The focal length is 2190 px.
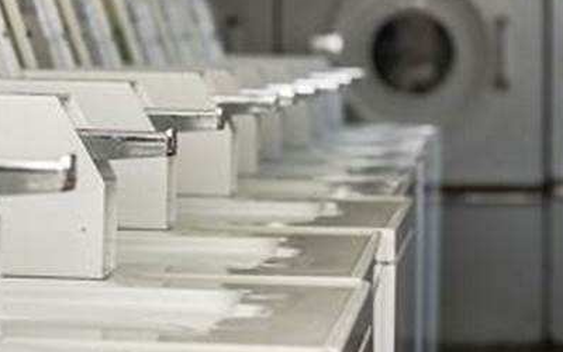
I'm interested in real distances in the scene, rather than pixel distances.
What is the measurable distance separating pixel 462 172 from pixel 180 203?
5869mm

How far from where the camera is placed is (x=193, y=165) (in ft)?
16.2

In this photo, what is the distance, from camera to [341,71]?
9.11 metres

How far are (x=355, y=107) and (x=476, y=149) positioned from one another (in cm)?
63

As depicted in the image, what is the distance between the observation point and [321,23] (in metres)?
10.6

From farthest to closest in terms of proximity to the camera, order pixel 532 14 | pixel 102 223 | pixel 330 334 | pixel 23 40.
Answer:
pixel 532 14
pixel 23 40
pixel 102 223
pixel 330 334

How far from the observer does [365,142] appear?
742cm

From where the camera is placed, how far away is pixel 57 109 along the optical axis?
346 cm

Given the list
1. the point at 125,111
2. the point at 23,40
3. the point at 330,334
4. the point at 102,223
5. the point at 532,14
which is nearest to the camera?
the point at 330,334

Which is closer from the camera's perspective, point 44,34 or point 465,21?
point 44,34

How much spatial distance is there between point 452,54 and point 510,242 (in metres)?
0.95

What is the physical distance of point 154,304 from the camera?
10.4ft

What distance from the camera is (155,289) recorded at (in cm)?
327

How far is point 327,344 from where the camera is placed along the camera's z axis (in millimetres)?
2724

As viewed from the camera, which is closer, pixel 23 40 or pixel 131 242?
pixel 131 242

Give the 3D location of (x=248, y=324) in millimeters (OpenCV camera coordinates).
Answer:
(-44, 199, 2929)

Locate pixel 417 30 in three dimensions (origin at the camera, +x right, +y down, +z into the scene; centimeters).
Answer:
(66, -71, 1063)

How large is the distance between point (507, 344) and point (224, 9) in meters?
2.11

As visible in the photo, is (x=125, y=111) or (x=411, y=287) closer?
(x=125, y=111)

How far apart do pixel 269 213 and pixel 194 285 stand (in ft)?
4.25

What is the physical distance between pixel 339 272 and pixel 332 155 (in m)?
3.13

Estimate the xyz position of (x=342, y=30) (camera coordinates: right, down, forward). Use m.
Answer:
(0.30, -0.70, 10.58)

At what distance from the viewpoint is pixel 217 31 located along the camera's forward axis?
409 inches
